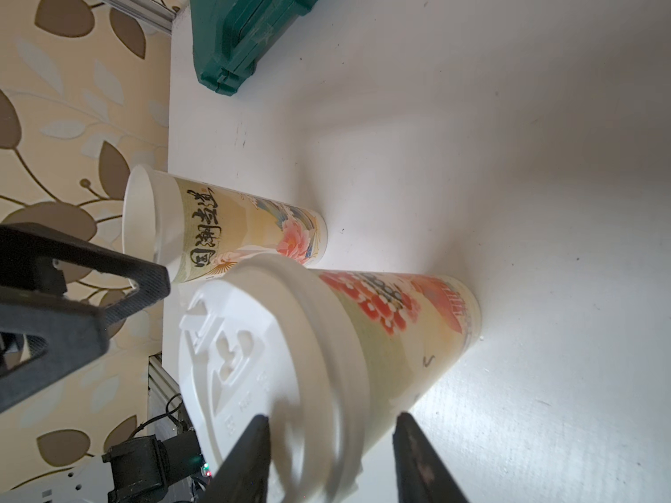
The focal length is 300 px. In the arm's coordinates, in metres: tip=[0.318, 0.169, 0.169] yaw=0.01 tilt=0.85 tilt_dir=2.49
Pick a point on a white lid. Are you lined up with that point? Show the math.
White lid: pixel (268, 349)
Spot straight below the gripper: (329, 432)
Error right in the image ≈ -0.012 m
Error up in the image ≈ 0.025 m
Image right, in the arm's axes = (cos(yaw), sin(yaw)) = (cos(0.01), sin(0.01)) = (1.000, 0.010)
Image up, in the arm's axes = (-sin(yaw), cos(yaw)) = (-0.010, 1.000)
Move = error right × image right + error up × image up = -0.012 × (1.000, 0.010) + 0.025 × (-0.010, 1.000) = (-0.012, 0.025) m
Goal = tip + move = (0.318, 0.169) + (-0.012, 0.025) = (0.306, 0.194) m
Length of the move = √((-0.012)² + 0.025²) = 0.028 m
Lined up (within 0.02 m)? 0.028 ≥ 0.02, so no
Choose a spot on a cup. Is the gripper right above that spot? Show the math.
Cup: pixel (194, 227)
Spot straight below the gripper: (329, 432)
Error right in the image ≈ -0.149 m
Error up in the image ≈ 0.074 m
Image right, in the arm's axes = (cos(yaw), sin(yaw)) = (cos(0.01), sin(0.01)) = (1.000, 0.010)
Image up, in the arm's axes = (-sin(yaw), cos(yaw)) = (-0.010, 1.000)
Move = error right × image right + error up × image up = -0.149 × (1.000, 0.010) + 0.074 × (-0.010, 1.000) = (-0.150, 0.073) m
Goal = tip + move = (0.318, 0.169) + (-0.150, 0.073) = (0.168, 0.242) m
Length of the move = √((-0.150)² + 0.073²) = 0.167 m
Lined up (within 0.02 m)? 0.167 ≥ 0.02, so no
